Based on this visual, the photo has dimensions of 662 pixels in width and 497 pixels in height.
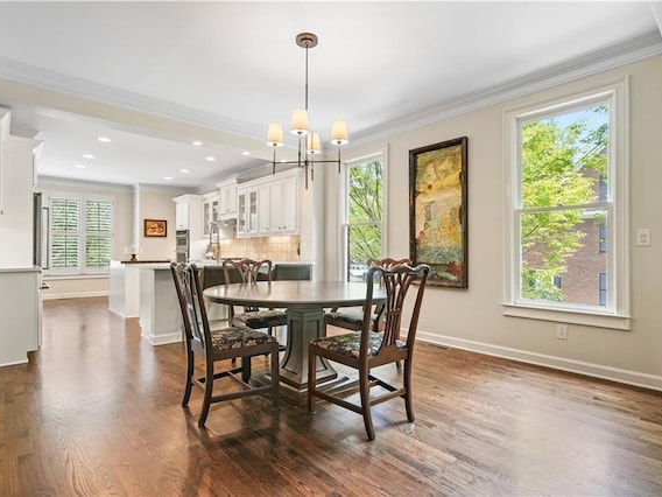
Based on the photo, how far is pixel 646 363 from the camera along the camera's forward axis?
298cm

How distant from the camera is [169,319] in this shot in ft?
14.2

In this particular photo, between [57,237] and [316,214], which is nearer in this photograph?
[316,214]

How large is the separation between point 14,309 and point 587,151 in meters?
5.29

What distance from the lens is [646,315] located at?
2986 mm

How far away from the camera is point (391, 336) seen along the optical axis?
2.29 m

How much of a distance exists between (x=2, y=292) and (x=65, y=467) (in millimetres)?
2448

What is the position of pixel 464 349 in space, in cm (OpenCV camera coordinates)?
(140, 106, 407)

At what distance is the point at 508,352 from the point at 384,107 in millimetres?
2865

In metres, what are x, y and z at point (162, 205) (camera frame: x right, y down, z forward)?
(-3.99, -1.01, 9.06)

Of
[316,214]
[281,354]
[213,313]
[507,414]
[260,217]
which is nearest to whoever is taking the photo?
[507,414]

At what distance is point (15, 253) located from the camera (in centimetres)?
469

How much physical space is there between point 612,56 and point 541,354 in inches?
100

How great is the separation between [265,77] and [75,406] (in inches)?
118

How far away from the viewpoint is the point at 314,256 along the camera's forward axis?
5.58 meters

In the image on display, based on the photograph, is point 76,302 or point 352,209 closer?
point 352,209

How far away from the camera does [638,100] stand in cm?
303

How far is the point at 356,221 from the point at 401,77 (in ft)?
7.15

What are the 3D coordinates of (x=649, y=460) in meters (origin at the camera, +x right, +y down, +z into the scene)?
(1.58, 1.05, 1.93)

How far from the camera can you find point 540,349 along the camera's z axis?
11.6 ft

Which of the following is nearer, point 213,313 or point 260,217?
point 213,313

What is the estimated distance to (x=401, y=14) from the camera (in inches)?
104

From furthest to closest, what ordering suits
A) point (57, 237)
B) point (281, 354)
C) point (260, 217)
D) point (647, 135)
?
1. point (57, 237)
2. point (260, 217)
3. point (281, 354)
4. point (647, 135)
